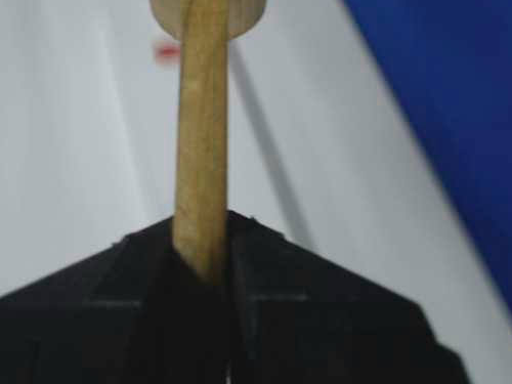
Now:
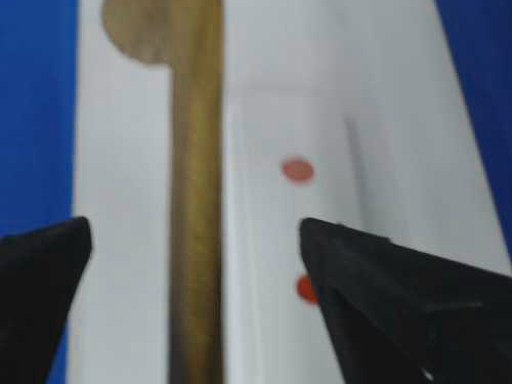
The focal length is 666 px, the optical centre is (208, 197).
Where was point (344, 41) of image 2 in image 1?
out of view
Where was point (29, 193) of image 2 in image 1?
out of view
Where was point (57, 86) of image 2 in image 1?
out of view
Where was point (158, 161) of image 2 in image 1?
[41, 67]
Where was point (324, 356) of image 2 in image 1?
hidden
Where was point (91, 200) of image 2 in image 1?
out of view
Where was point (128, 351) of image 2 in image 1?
[42, 238]
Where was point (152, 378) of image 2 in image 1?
[68, 255]
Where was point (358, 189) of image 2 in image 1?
[237, 51]
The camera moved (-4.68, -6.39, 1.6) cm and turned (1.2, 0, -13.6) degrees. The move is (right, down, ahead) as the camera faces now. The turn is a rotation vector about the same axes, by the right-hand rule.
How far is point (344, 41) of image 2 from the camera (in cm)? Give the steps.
Same point in image 1: out of view, so can't triangulate
Depth ≈ 40.3 cm
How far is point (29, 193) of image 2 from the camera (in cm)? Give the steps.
Same point in image 1: out of view, so can't triangulate
Depth ≈ 33.8 cm
